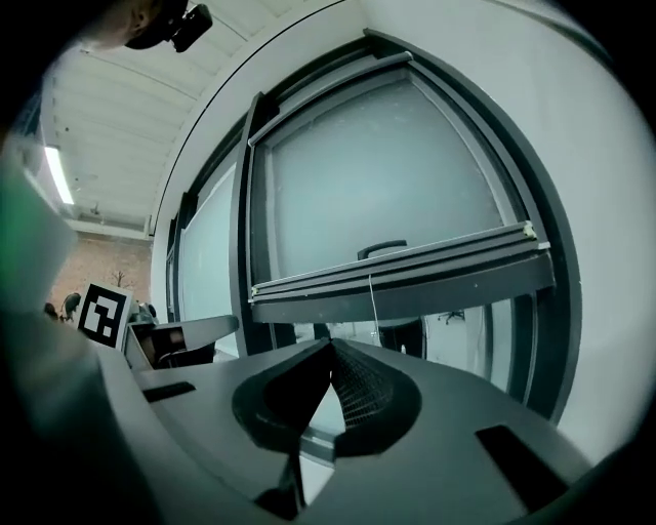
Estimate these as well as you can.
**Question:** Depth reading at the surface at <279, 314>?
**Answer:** 45.5 centimetres

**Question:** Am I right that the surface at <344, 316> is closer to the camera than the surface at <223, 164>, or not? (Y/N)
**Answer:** Y

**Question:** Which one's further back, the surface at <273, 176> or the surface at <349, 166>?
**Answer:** the surface at <273, 176>

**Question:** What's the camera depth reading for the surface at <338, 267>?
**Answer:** 37.2 centimetres

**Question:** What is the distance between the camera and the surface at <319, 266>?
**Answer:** 48.8 centimetres

